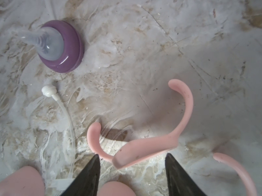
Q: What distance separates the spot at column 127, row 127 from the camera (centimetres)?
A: About 15.5 cm.
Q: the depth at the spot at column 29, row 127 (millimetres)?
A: Close to 200 mm.
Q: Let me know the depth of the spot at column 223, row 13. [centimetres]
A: The camera is 12.1 cm from the spot at column 223, row 13.
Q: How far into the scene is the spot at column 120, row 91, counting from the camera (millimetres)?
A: I'd estimate 155 mm.
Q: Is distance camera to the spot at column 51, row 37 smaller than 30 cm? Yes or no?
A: yes
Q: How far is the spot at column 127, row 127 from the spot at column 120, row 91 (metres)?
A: My estimate is 0.049 m.
